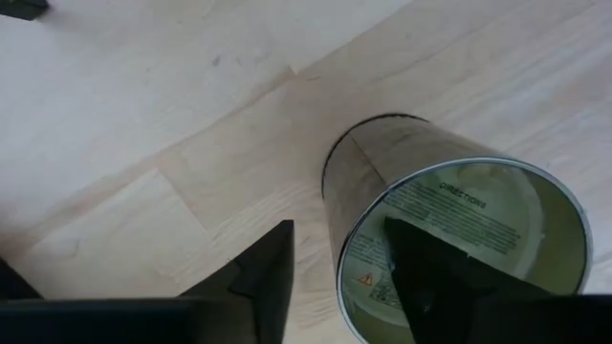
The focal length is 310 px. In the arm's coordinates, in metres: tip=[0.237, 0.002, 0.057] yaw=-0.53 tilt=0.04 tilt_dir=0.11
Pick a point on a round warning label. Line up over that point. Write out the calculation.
Round warning label: pixel (470, 202)
Where the gripper would land: (337, 229)
Gap right in the picture: about 0.042 m
Gap up in the picture: about 0.013 m
Picture right, in the arm's axes = (cos(yaw), sin(yaw)) = (cos(-0.53), sin(-0.53)) = (0.863, -0.506)
Picture up, in the arm's axes = (-sin(yaw), cos(yaw)) = (0.506, 0.863)
Move = gap right * picture right + gap up * picture up = 0.042 * (0.863, -0.506) + 0.013 * (0.506, 0.863) = (0.043, -0.010) m
New position = tip + move = (0.237, 0.002) + (0.043, -0.010) = (0.280, -0.008) m
Distance to move = sqrt(0.043^2 + (-0.010)^2) = 0.044 m
Lined up to begin with (within 0.02 m)? 0.044 >= 0.02, so no
